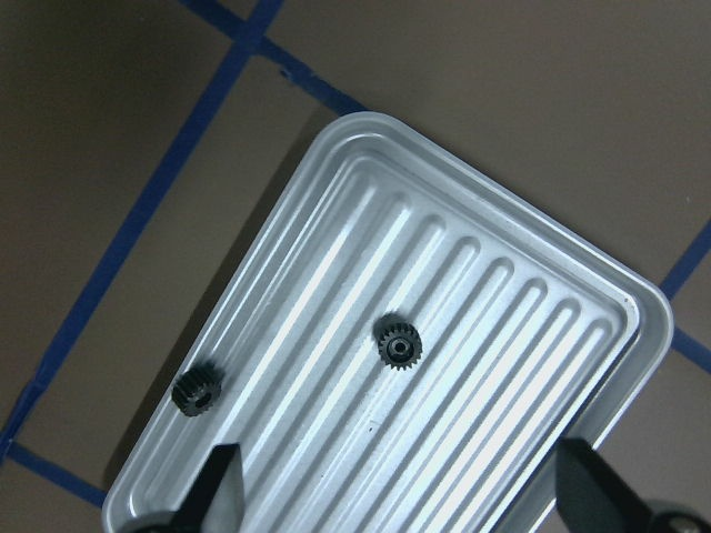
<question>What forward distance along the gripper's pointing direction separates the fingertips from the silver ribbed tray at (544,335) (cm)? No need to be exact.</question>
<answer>Approx. 10 centimeters.</answer>
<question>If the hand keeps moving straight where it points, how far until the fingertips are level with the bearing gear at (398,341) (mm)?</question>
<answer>Approx. 92 millimeters.</answer>
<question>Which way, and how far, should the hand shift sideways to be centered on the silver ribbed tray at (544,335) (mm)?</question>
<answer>82 millimeters to the right.</answer>
